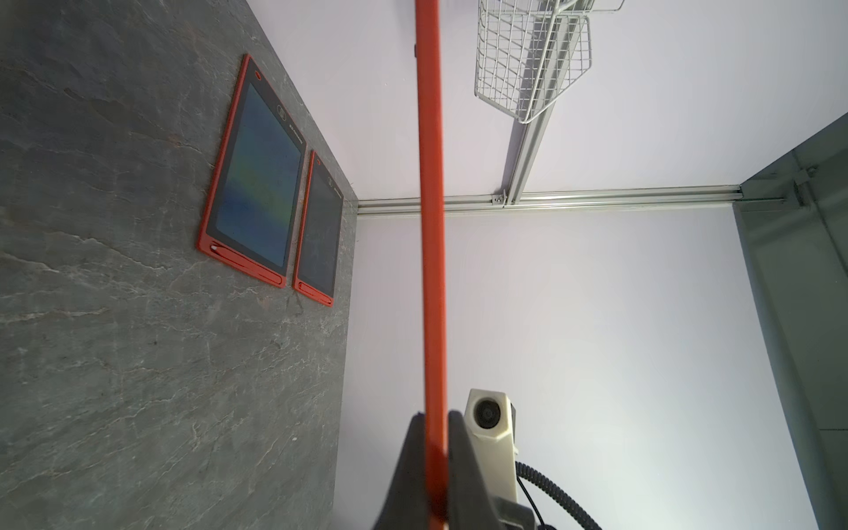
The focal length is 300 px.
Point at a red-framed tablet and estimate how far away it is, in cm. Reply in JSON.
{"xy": [251, 203], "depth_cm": 34.3}
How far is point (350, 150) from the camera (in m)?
0.608
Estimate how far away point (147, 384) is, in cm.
22.2
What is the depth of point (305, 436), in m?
0.457
